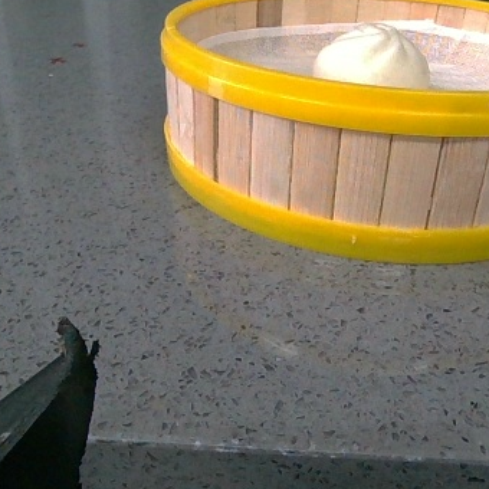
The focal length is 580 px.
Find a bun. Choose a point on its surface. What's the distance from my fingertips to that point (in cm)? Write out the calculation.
Where the fingertips would meet: pixel (327, 366), depth ~ 10.2 cm
Bun: pixel (371, 53), depth ~ 26.9 cm
Forward = object depth - fingertip depth = 26.9 - 10.2 = 16.7 cm
Right of the fingertips ~ 3.6 cm
Down from the fingertips ~ -11.1 cm
Straight-line distance = sqrt(forward**2 + right**2 + down**2) = sqrt(16.7**2 + 3.6**2 + (-11.1)**2) = 20.4 cm
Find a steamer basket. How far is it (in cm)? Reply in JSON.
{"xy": [391, 174], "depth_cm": 20.6}
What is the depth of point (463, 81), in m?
0.347
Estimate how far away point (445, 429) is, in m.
0.158
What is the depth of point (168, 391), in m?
0.165
